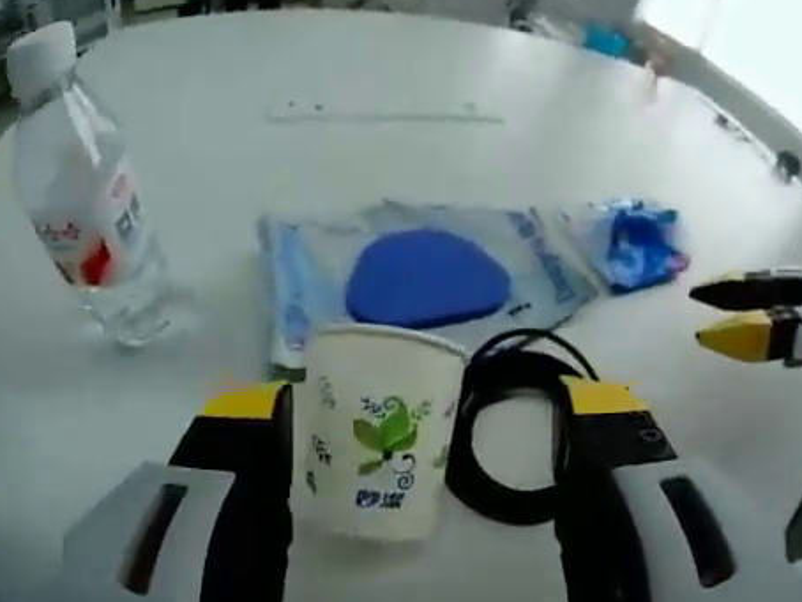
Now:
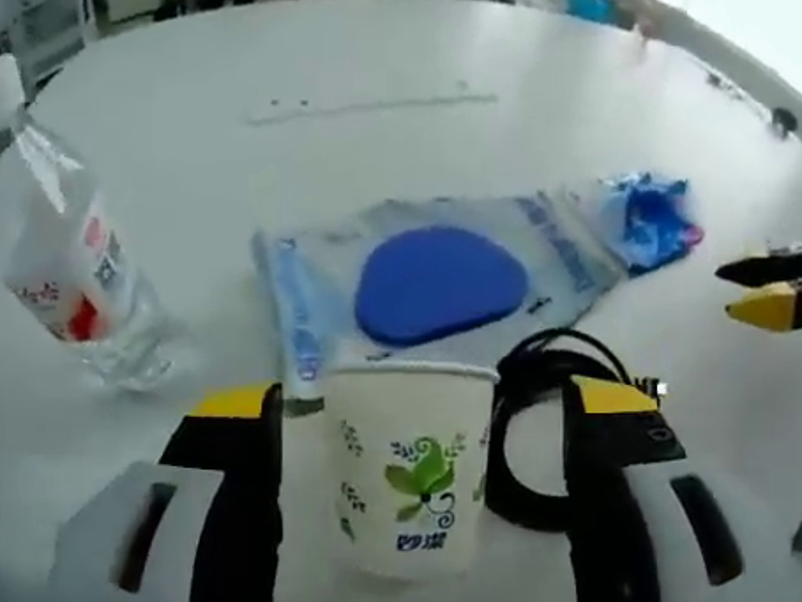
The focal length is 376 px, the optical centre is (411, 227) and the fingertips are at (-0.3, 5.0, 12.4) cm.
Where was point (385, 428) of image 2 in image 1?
[358, 384]
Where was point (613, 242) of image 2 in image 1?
[598, 261]
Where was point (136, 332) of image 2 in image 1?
[143, 286]
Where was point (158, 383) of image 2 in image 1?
[154, 340]
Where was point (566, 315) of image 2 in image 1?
[544, 321]
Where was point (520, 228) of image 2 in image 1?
[509, 240]
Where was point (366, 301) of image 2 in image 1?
[357, 288]
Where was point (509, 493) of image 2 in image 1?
[474, 479]
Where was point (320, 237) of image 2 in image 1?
[321, 228]
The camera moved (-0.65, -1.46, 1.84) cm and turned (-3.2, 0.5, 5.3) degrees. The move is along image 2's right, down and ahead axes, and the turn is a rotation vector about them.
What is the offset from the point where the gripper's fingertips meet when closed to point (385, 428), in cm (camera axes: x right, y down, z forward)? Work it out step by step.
In image 1: (358, 384)
Lens distortion: too large to triangulate
Depth by eye ≈ 10.8 cm
Right of the camera ≈ -0.8 cm
Down from the camera ≈ 6.4 cm
From the fingertips = (right, down, depth) − fingertips = (-0.8, 6.4, 10.8) − (-0.3, 5.0, 12.4) = (-0.5, 1.4, -1.6) cm
Would closing now pinch that exact spot? maybe
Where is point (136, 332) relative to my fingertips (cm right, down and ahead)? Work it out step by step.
In image 1: (143, 286)
Lens distortion: too large to triangulate
Depth by eye ≈ 13.3 cm
Right of the camera ≈ -12.6 cm
Down from the camera ≈ 4.8 cm
From the fingertips = (right, down, depth) − fingertips = (-12.6, 4.8, 13.3) − (-0.3, 5.0, 12.4) = (-12.3, -0.2, 0.9) cm
Would closing now pinch that exact spot? no
